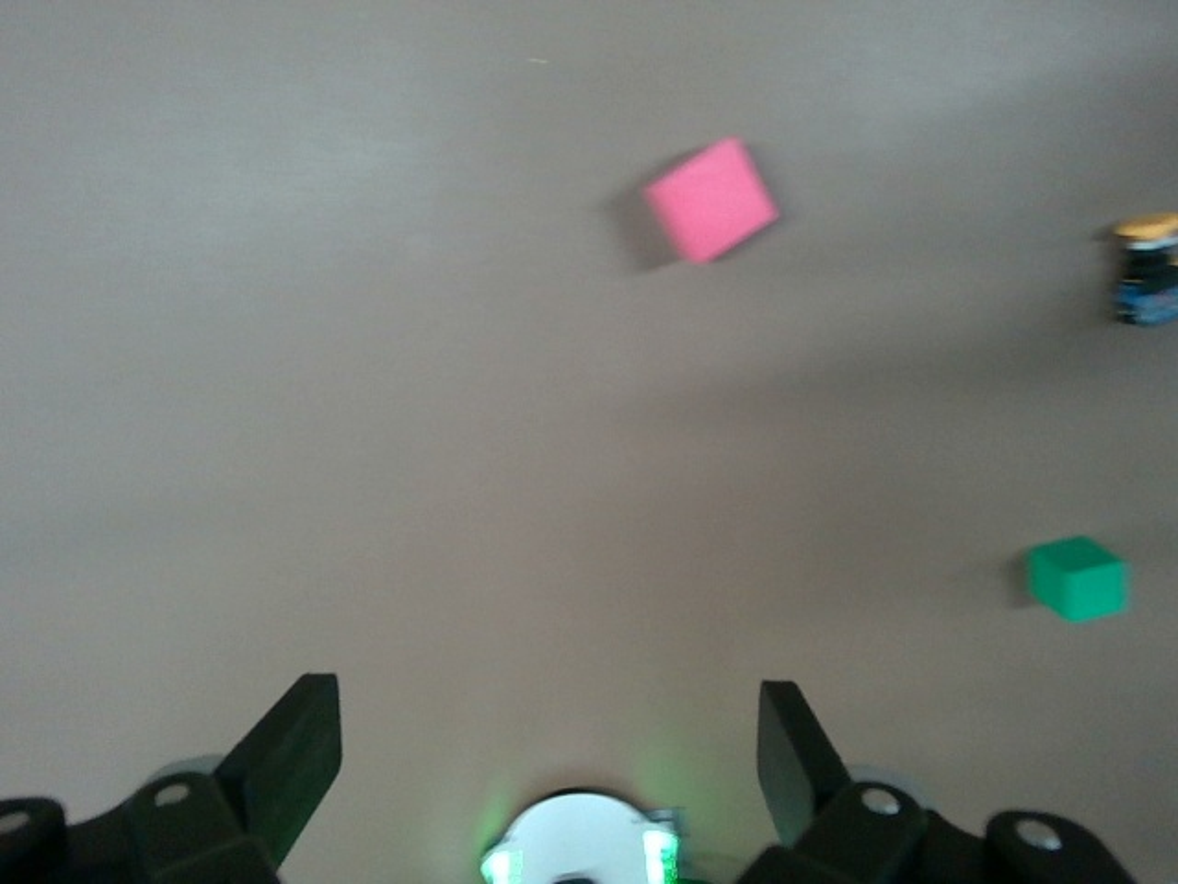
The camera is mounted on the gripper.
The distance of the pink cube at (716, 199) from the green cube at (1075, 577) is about 434 mm.
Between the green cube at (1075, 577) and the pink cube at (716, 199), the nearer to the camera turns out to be the pink cube.
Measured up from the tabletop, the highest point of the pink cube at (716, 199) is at 59 mm.
